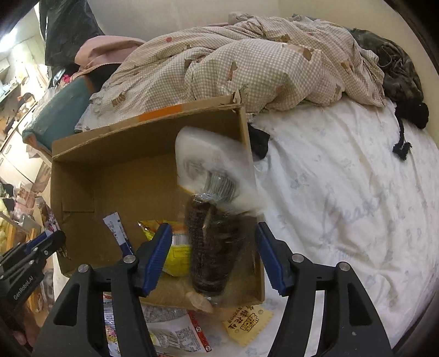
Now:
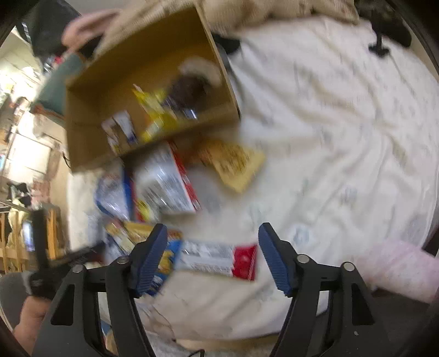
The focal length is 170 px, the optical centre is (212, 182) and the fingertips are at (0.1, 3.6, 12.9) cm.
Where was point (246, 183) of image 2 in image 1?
[250, 339]
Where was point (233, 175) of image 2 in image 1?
[239, 331]
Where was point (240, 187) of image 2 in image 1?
[243, 342]
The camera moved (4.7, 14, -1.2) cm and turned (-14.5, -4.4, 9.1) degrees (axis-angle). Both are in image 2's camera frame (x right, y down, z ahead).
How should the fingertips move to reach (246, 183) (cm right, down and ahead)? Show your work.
Same point in image 1: (250, 339)
Lens distortion: too large to triangulate
Depth ≈ 18.3 cm
Right of the camera = (x − centre x) × depth ÷ focal length = (246 − 212) × 18.3 ÷ 170 = 3.7 cm
Down from the camera = (y − centre y) × depth ÷ focal length = (183 − 182) × 18.3 ÷ 170 = 0.1 cm
From the fingertips = (right, down, depth) − fingertips = (3.7, 0.1, 18.3) − (0.1, 3.6, 12.9) = (3.6, -3.5, 5.4) cm
Is that point where the fingertips would close? no
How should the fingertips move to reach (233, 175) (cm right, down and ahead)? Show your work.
Same point in image 1: (239, 331)
Lens distortion: too large to triangulate
Depth ≈ 19.1 cm
Right of the camera = (x − centre x) × depth ÷ focal length = (233 − 212) × 19.1 ÷ 170 = 2.4 cm
Down from the camera = (y − centre y) × depth ÷ focal length = (175 − 182) × 19.1 ÷ 170 = -0.8 cm
From the fingertips = (right, down, depth) − fingertips = (2.4, -0.8, 19.1) − (0.1, 3.6, 12.9) = (2.3, -4.4, 6.2) cm
Is that point where the fingertips would close? no
